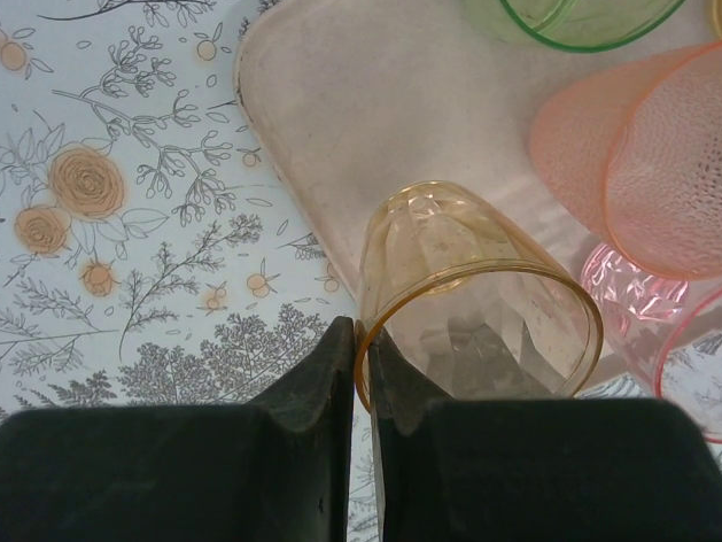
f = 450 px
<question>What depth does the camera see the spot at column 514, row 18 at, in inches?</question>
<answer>5.7 inches</answer>
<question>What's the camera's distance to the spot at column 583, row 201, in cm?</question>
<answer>16.2 centimeters</answer>
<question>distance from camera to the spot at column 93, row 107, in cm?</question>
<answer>22.5 centimeters</answer>
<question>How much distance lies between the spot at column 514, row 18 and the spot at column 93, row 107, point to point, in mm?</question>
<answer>202 millimeters</answer>
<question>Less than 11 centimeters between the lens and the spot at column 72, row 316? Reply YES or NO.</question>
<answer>NO</answer>
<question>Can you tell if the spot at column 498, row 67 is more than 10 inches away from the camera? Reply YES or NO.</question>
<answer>NO</answer>
